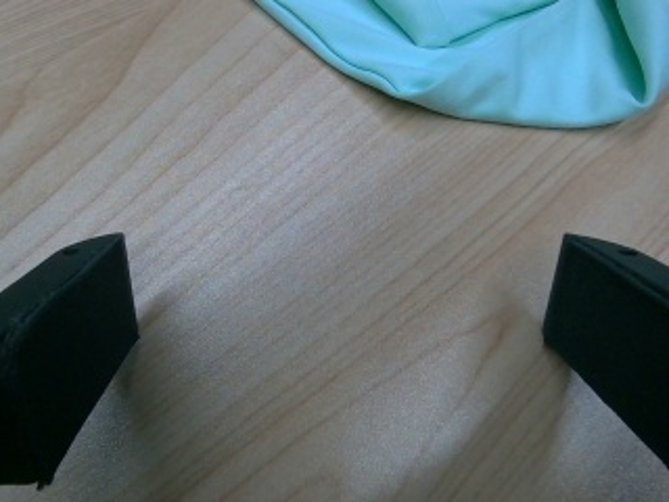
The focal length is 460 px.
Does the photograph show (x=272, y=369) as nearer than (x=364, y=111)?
Yes

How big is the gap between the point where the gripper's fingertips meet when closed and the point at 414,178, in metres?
0.027

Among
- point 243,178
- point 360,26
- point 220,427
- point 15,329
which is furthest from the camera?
point 360,26

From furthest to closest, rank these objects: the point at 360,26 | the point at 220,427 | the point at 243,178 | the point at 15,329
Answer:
1. the point at 360,26
2. the point at 243,178
3. the point at 220,427
4. the point at 15,329

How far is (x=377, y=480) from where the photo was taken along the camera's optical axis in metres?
0.087

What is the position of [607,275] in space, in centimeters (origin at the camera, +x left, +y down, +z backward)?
(-4.3, 0.4, -7.5)

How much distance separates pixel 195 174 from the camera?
0.113 metres

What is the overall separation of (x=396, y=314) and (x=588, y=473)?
1.84 inches

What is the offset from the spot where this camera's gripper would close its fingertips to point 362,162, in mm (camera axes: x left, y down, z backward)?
(-5, -25, -5)

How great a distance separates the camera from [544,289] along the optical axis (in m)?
0.105

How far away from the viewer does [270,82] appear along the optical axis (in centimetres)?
12.7

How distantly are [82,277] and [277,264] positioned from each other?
43 mm

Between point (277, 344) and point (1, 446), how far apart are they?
0.051 m

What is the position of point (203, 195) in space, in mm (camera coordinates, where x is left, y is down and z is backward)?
(32, -14, -110)

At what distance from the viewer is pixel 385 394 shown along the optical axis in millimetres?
93

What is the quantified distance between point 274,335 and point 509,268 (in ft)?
0.182

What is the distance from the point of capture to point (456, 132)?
0.123 metres

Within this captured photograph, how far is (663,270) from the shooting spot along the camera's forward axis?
0.241 feet

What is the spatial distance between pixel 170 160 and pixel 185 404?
0.200ft

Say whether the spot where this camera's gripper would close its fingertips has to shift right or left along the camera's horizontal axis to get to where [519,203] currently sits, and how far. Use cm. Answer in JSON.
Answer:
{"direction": "right", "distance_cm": 4.3}

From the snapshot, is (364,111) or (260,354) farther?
(364,111)

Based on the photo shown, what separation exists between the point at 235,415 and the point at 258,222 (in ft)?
0.143

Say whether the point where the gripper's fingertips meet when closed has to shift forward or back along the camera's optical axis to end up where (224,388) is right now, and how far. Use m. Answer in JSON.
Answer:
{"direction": "back", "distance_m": 0.020}

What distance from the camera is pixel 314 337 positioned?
0.097 metres

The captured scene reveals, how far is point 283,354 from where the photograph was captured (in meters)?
0.095

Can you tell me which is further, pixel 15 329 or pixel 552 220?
pixel 552 220

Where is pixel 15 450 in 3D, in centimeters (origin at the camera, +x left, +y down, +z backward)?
(4.4, 2.7, -5.9)
